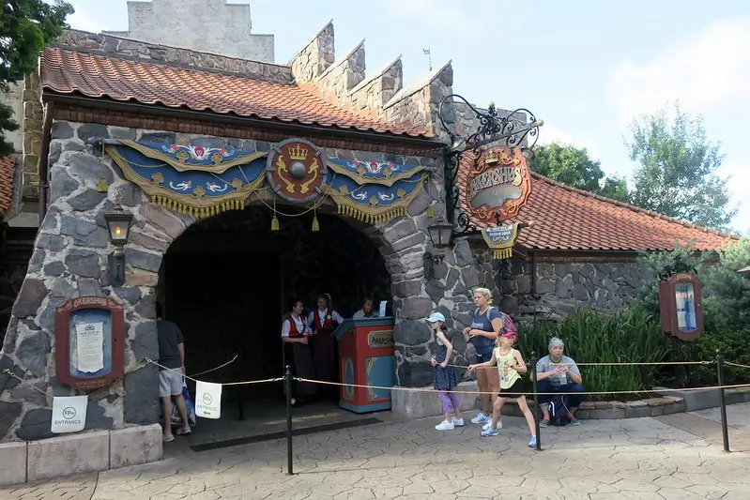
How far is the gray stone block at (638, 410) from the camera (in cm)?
727.7
